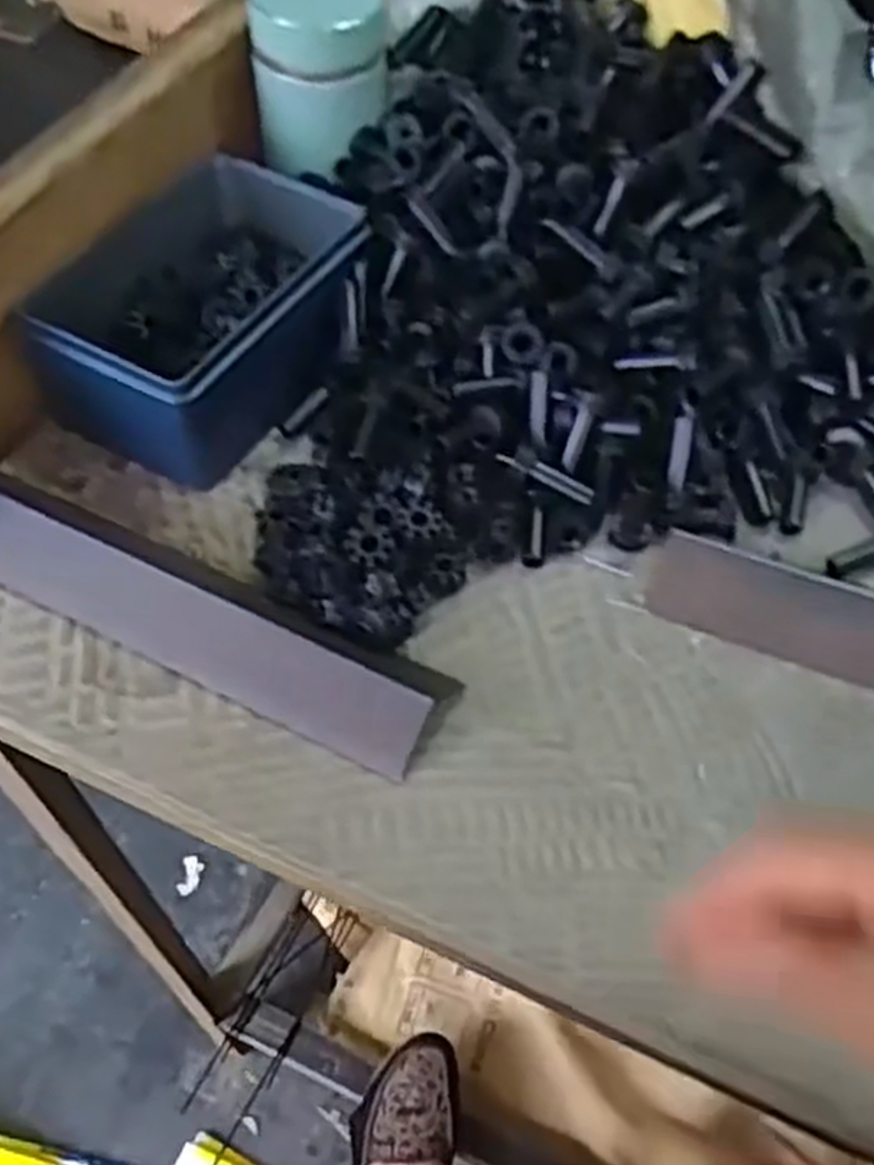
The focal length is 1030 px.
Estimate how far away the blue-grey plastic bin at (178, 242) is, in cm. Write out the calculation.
Opposite edges: (78, 433), (330, 193)
Physical size: about 16.4 cm
Apparent size = sqrt((330 - 78)^2 + (433 - 193)^2) = 348 px
Distance from the camera = focal length * physical size / apparent size = 1030 * 16.4 / 348 = 48.5 cm
